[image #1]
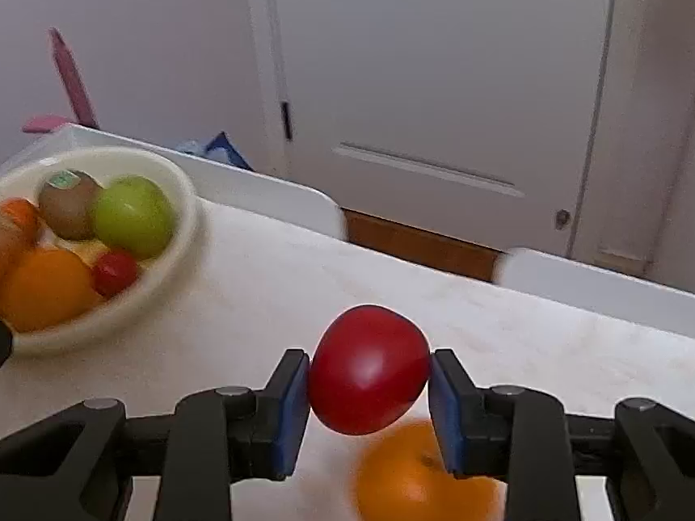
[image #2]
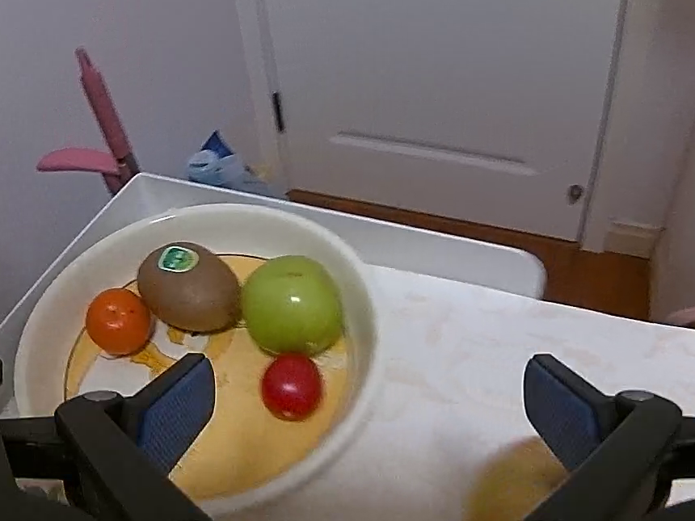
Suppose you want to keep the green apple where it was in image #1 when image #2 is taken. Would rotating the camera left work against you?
Yes.
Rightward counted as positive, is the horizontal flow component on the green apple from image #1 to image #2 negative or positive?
Positive.
